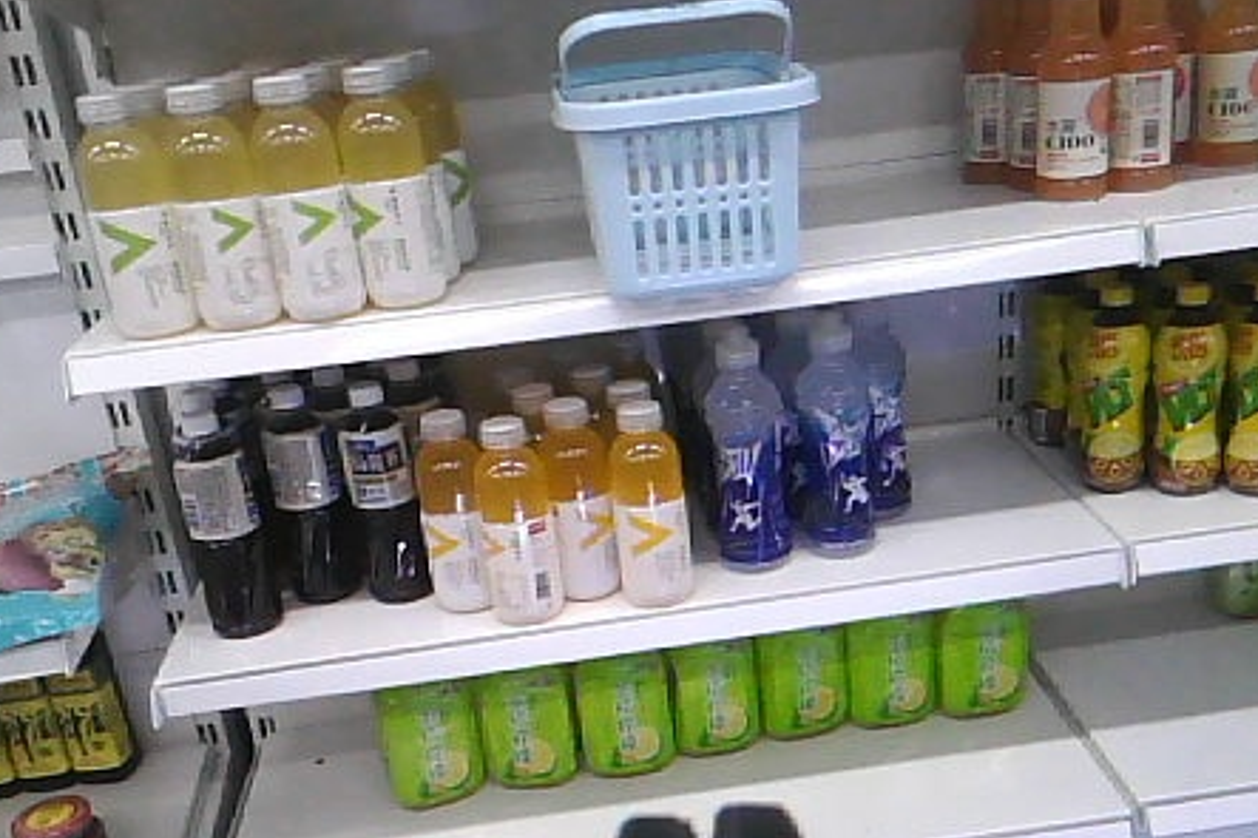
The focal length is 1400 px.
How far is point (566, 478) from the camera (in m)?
1.239
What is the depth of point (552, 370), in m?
1.347
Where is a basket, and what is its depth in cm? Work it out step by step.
Pixel: (688, 194)
Edges: (577, 164), (800, 136)
Span in pixels = sqrt((800 - 577)**2 + (164 - 136)**2) = 225 px
Physical span ~ 16.7 cm
Depth = focal length * physical span / span in pixels = 1400 * 16.7 / 225 = 103.9 cm
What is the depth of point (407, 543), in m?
1.304
